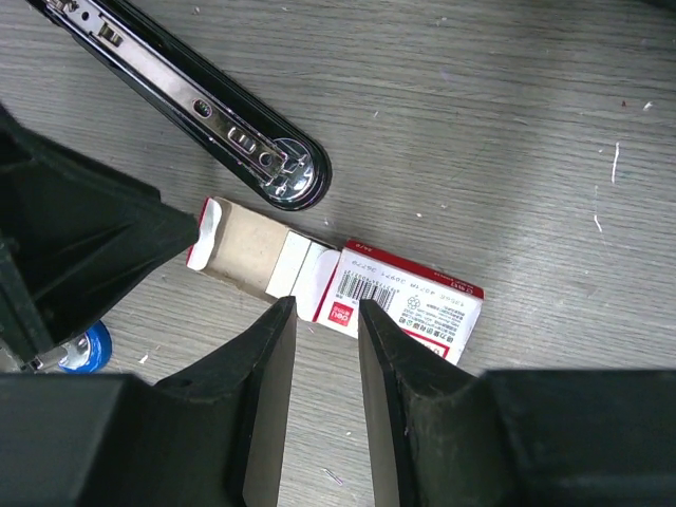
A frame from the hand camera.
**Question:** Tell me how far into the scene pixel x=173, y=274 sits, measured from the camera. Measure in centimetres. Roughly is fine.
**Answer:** 23 centimetres

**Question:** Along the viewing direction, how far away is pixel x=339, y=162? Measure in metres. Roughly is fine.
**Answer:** 0.20 metres

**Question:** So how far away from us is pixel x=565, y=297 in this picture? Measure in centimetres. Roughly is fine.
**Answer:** 19 centimetres

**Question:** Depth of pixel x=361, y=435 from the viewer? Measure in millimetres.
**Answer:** 218 millimetres

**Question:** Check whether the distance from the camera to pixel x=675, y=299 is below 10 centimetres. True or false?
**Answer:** false

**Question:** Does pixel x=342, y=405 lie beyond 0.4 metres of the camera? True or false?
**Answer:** false

